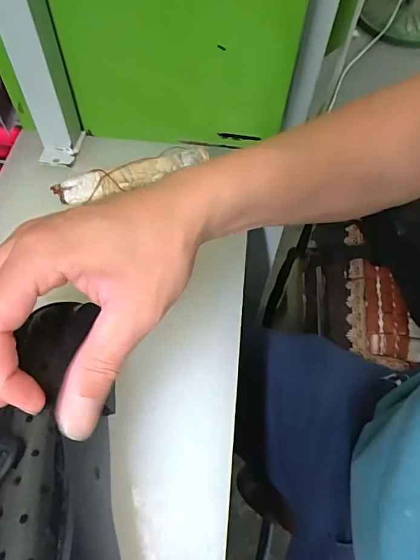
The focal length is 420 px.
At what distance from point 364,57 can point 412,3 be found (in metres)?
0.53

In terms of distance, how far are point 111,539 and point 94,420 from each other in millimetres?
75

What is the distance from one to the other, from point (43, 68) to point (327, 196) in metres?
0.25

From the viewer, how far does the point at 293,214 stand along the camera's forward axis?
0.29 meters

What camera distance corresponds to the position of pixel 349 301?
2.036ft

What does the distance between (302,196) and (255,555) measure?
33.74 inches

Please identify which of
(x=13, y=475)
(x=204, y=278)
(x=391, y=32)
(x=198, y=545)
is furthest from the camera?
(x=391, y=32)

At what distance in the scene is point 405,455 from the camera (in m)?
0.27

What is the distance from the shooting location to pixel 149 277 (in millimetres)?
213

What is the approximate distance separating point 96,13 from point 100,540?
403 millimetres

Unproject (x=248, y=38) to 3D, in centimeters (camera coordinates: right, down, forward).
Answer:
(3.5, -21.8, 37.9)

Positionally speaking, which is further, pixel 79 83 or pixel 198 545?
pixel 79 83

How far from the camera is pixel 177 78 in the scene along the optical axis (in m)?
0.43

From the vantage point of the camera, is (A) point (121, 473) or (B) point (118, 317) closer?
(B) point (118, 317)

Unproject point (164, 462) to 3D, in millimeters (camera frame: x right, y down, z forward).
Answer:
(-30, 121, 279)

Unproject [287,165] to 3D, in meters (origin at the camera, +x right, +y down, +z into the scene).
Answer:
(0.048, -0.070, 0.257)

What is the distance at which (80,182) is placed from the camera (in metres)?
0.38

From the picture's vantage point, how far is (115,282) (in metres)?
0.21

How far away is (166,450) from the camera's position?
0.927 feet

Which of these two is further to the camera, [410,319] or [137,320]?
[410,319]

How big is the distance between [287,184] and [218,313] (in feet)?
0.35

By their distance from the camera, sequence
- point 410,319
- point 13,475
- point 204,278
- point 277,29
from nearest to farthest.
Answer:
point 13,475 → point 204,278 → point 277,29 → point 410,319

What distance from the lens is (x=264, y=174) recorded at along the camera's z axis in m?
0.25
